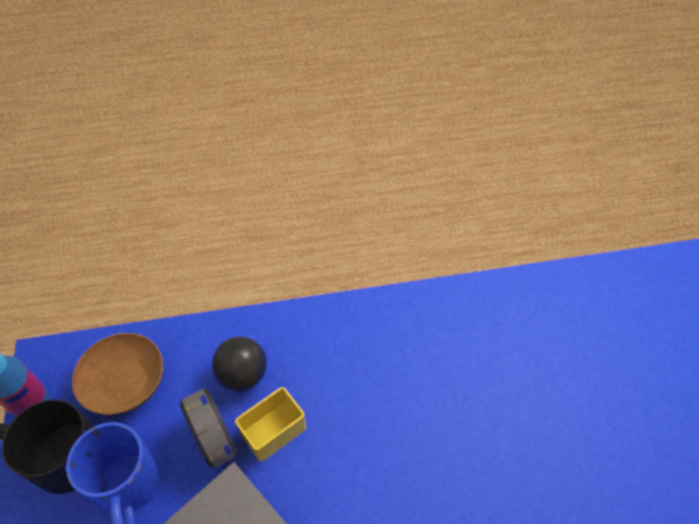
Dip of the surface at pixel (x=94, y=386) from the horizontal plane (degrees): 31
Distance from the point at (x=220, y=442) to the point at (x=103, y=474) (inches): 6.2
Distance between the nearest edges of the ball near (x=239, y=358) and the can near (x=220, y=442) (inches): 0.7
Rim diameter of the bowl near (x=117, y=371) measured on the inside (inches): 4.2
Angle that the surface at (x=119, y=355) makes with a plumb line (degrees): 58
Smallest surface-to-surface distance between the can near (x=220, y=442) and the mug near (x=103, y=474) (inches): 1.9
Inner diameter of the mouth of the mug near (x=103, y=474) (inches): 2.8
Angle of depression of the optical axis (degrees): 54
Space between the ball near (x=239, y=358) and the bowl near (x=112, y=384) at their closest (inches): 2.4
